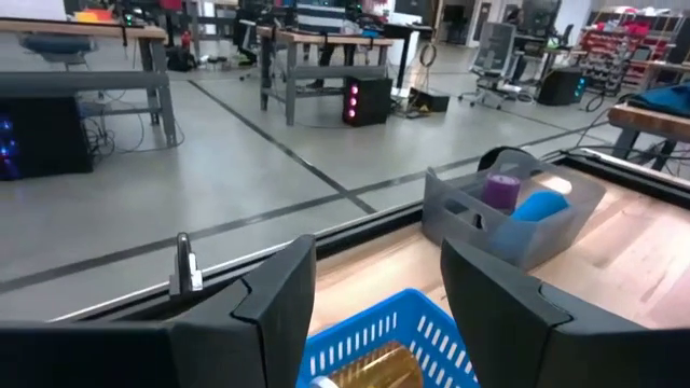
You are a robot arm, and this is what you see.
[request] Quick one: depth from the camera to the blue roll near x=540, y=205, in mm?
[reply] Roughly 379 mm
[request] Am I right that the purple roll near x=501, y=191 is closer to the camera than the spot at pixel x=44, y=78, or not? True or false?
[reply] True
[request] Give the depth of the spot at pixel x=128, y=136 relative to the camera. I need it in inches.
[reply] Roughly 113.5 in
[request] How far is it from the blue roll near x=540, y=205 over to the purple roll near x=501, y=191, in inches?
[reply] Roughly 3.2 in
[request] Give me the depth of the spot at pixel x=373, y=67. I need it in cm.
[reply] Roughly 359.9 cm
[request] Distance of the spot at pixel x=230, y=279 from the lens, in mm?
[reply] Roughly 309 mm
